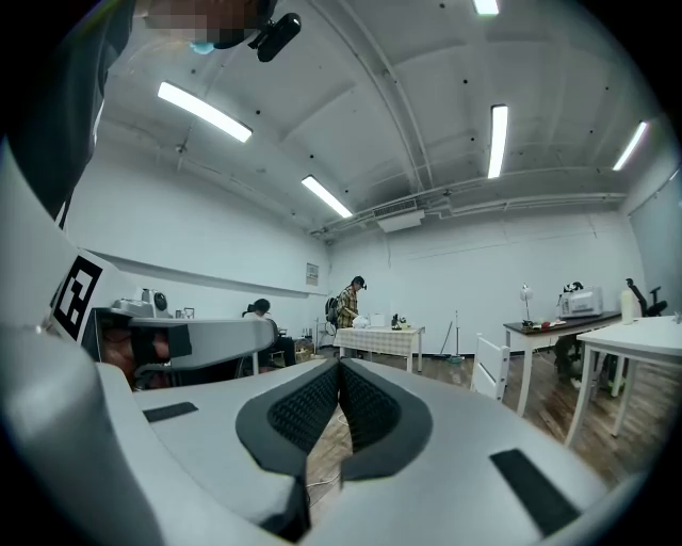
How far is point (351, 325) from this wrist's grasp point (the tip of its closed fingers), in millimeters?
2636

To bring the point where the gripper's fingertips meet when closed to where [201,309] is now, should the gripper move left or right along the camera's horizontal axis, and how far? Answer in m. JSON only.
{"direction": "left", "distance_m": 2.204}

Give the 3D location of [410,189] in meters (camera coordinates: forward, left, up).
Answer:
(3.044, -1.522, 1.915)

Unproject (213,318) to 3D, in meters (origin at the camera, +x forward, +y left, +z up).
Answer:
(2.201, 2.090, -0.668)

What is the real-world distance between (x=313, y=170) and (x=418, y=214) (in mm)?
2210

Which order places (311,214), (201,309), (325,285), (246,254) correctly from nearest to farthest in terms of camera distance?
(201,309) < (246,254) < (311,214) < (325,285)

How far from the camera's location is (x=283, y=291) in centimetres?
345.8

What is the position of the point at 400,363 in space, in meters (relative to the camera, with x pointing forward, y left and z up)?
(2.763, -1.147, -1.637)

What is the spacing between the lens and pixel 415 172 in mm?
2488

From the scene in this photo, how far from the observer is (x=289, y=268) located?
3553 mm

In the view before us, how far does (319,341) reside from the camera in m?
4.122

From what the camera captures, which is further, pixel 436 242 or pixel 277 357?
pixel 436 242

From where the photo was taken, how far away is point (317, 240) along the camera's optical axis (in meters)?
4.406

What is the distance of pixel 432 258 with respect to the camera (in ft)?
10.571

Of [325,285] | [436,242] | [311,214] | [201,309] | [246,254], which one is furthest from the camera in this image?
[325,285]

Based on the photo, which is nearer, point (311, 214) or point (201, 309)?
point (201, 309)

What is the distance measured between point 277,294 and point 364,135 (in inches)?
132.55

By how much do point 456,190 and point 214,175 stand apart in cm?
453.0

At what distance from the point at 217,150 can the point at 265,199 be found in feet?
4.206

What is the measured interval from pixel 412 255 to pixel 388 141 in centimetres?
237.7

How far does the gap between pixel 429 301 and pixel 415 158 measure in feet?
9.265

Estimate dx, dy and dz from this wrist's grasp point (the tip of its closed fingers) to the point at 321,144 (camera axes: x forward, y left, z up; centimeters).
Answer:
(199.8, 29.6, 217.1)

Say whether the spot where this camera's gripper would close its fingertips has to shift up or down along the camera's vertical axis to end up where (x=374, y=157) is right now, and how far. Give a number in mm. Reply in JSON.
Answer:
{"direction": "up", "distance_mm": 2149}

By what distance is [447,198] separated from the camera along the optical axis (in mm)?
2649

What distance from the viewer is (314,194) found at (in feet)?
10.396

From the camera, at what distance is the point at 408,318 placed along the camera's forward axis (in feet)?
10.823

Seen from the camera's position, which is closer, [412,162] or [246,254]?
[412,162]
